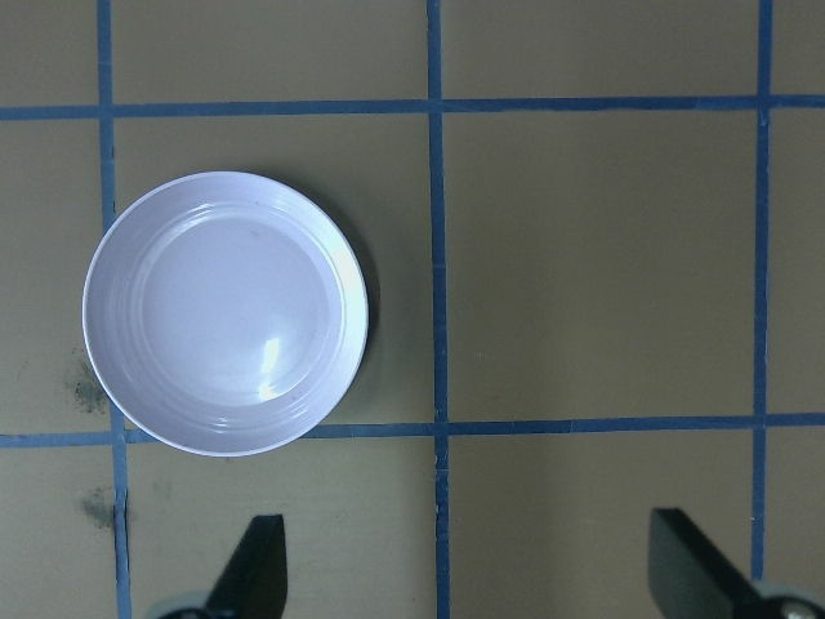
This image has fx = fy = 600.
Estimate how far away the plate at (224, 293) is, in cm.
41.7
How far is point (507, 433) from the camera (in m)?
0.448
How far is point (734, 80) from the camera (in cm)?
43.9
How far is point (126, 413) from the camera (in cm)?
41.5
